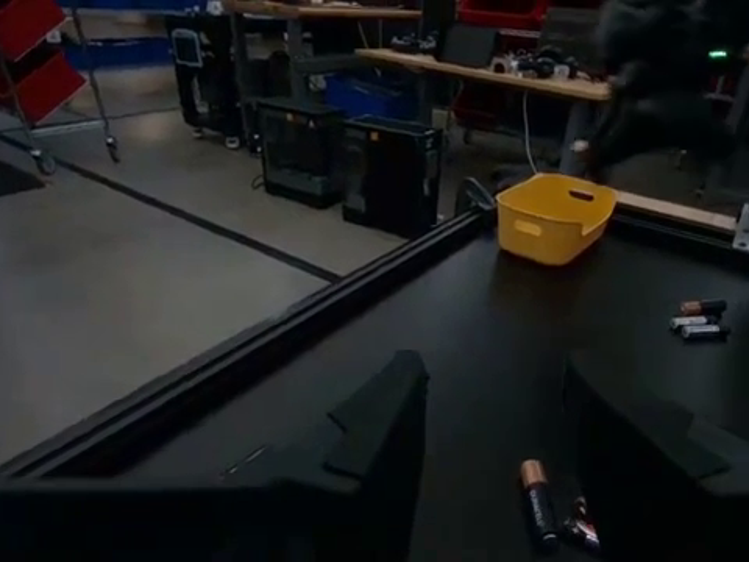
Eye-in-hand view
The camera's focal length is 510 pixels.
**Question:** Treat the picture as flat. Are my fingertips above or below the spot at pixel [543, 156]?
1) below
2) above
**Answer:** 1)

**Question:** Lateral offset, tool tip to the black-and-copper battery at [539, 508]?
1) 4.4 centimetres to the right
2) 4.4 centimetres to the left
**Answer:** 1)

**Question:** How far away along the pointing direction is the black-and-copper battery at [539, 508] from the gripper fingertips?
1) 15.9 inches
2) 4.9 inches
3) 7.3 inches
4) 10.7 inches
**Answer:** 2)

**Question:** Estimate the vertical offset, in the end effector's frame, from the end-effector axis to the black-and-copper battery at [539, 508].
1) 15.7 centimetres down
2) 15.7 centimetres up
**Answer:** 1)

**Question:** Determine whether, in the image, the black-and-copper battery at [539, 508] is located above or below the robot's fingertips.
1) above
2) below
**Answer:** 2)

